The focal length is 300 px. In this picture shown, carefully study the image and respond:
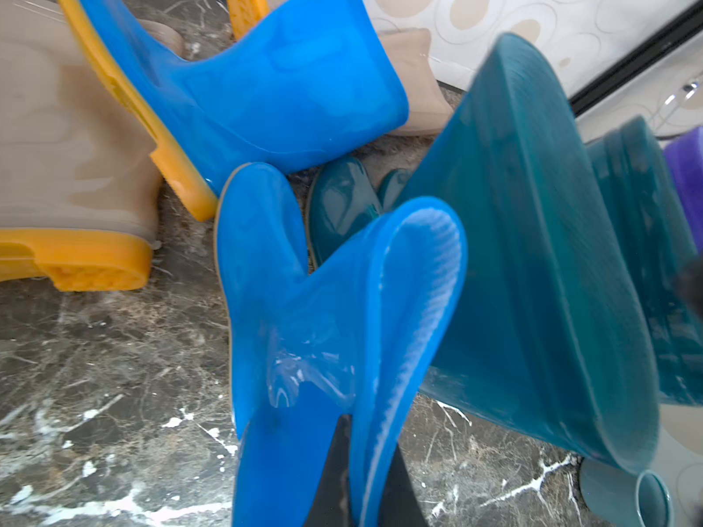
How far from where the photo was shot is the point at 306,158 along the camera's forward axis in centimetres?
32.5

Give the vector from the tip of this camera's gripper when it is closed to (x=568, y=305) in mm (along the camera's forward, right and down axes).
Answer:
(5, 73, -37)

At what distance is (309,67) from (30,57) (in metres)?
0.251

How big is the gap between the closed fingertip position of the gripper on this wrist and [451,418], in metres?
0.333

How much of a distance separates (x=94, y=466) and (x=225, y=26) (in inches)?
18.82

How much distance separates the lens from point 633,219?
168 millimetres

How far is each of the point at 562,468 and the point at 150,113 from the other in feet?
2.103

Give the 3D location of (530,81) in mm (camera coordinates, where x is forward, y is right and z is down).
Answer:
(125, 78, -74)

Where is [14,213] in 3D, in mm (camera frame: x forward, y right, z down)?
(218, -241, -34)

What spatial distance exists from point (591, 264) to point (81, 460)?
1.221ft

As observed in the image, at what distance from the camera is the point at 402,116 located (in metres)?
0.351

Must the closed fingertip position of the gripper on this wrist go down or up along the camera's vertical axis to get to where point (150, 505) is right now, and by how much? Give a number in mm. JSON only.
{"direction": "down", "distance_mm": 141}

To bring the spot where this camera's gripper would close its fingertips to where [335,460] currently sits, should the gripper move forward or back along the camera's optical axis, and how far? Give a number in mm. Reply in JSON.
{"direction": "back", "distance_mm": 22}

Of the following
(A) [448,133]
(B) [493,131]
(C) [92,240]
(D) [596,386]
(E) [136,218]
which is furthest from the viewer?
(E) [136,218]

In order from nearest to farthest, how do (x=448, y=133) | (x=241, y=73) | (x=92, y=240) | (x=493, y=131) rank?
(x=493, y=131)
(x=448, y=133)
(x=92, y=240)
(x=241, y=73)

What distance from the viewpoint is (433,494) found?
0.342 meters

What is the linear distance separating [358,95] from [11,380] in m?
0.393

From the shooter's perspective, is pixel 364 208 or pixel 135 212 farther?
pixel 364 208

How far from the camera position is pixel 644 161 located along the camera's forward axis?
16.5 cm

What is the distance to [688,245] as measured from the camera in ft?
0.527

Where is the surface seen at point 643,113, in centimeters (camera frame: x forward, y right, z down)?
(50.6, 51.9, -25.0)

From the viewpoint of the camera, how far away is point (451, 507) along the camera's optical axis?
1.135 feet

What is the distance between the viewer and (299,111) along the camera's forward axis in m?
0.311

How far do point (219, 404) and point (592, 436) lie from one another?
0.293 m

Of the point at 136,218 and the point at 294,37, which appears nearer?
the point at 136,218

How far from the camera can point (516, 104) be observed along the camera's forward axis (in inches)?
4.66

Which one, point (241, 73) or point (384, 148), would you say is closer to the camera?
point (241, 73)
